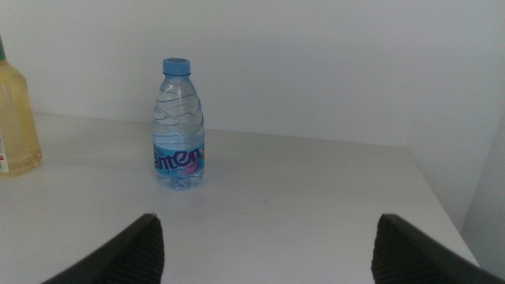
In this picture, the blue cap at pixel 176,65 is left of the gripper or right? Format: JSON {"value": "left"}
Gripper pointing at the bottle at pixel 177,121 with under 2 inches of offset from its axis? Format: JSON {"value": false}
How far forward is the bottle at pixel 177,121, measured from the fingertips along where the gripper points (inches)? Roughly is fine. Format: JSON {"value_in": 13}
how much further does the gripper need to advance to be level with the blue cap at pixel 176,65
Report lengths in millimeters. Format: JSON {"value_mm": 332}
